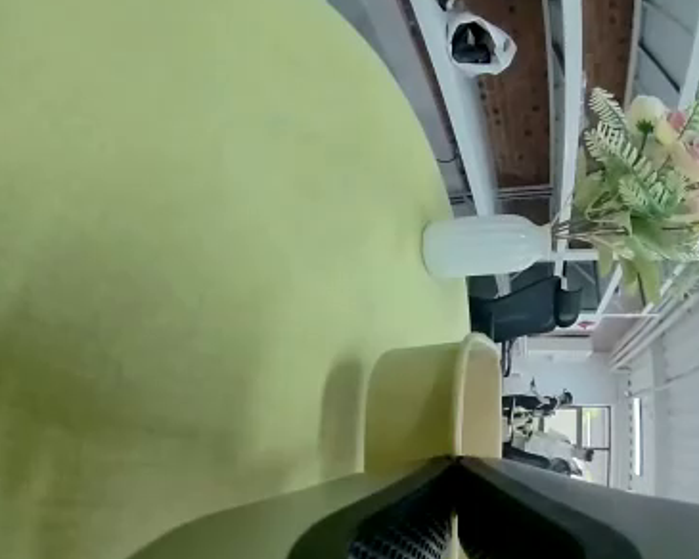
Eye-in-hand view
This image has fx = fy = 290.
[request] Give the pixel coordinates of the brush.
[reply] I can't answer that: there isn't a brush in the photo.
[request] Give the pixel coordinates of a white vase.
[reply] <485, 245>
